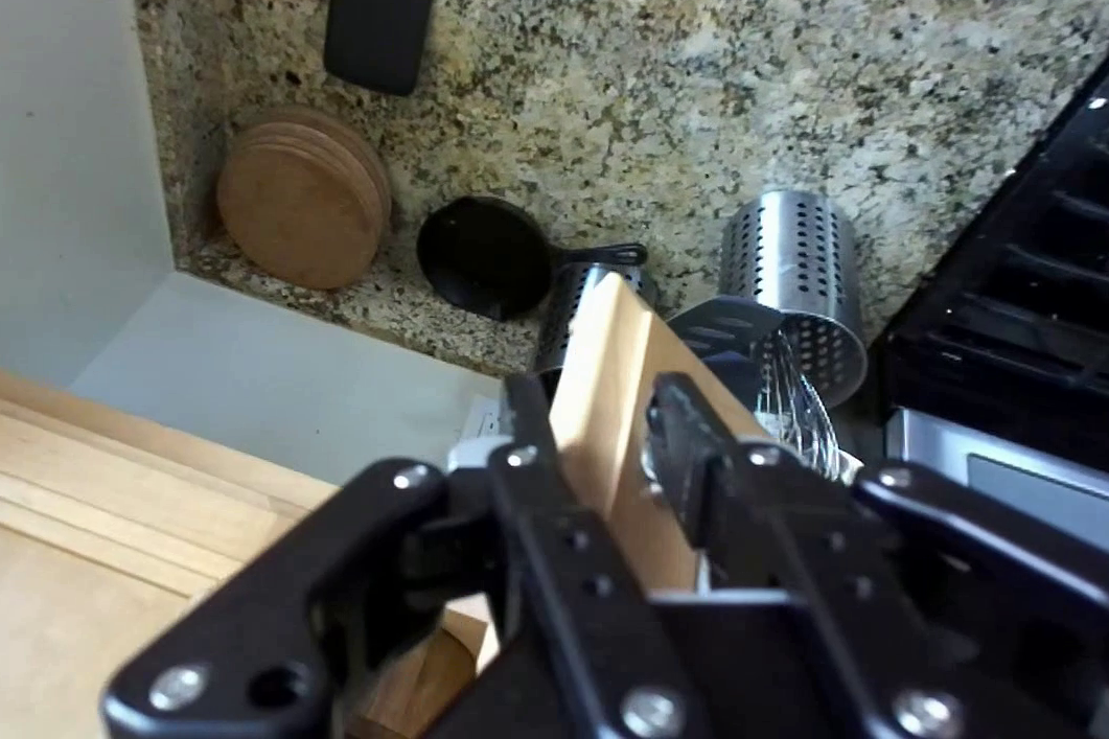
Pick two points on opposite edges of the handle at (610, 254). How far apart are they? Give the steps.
True size: about 9.1 cm
Opposite edges: (560, 254), (647, 254)
Apparent size = 647 - 560 = 87 px
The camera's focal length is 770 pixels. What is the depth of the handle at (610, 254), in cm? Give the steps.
Depth = focal length * true size / apparent size = 770 * 9.1 / 87 = 80.5 cm
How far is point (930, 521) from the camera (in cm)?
11.2
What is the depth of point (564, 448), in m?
0.168
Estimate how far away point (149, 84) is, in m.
0.714
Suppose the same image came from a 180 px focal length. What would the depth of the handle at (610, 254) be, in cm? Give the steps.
Depth = focal length * true size / apparent size = 180 * 9.1 / 87 = 18.8 cm
